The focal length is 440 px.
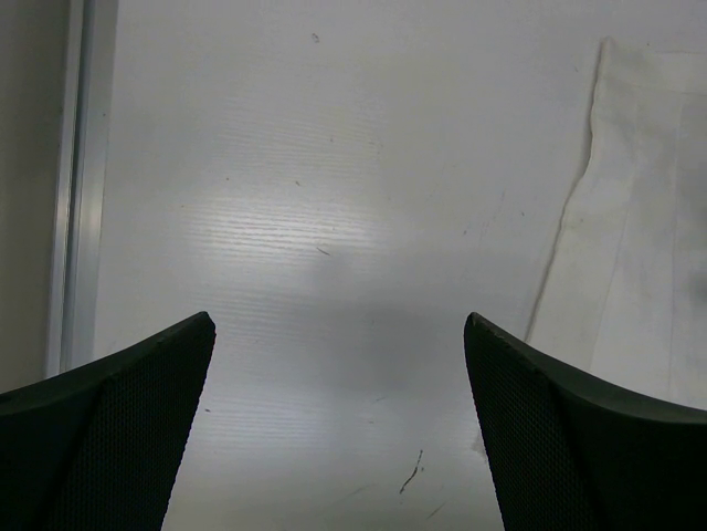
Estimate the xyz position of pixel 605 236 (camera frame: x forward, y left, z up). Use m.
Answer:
(0.357, -0.209, 0.028)

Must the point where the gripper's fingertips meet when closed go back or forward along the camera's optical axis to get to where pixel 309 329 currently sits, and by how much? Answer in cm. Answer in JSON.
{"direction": "forward", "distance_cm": 19.9}

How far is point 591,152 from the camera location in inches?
13.97

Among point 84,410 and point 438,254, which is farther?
point 438,254

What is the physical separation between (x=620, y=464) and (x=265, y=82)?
34.8 centimetres

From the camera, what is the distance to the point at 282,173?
34.4 centimetres

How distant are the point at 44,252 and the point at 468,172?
34.7cm

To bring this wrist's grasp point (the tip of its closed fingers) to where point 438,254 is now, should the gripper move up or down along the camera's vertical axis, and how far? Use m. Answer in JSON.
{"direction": "up", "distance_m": 0.028}

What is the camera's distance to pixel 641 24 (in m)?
0.35

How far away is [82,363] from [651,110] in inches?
19.96

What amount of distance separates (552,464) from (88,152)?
38.0 cm

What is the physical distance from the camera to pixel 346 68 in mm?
344

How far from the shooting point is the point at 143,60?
336 millimetres

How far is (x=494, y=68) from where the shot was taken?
13.77 inches

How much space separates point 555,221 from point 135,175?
0.34 metres

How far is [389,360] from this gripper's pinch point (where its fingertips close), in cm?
21.3

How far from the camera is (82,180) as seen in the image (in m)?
0.34

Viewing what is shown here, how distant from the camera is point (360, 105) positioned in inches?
13.60

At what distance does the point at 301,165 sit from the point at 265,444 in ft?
0.74

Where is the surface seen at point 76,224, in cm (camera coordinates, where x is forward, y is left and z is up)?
(34.5, 22.2, 3.7)

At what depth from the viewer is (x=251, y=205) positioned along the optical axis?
0.34 metres

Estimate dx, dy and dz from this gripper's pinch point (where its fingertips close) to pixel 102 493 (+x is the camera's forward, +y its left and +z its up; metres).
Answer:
(-0.066, 0.043, -0.027)

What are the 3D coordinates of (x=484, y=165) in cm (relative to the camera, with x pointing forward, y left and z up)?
(35.1, -10.6, 8.4)

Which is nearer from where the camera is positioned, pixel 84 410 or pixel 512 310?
pixel 84 410
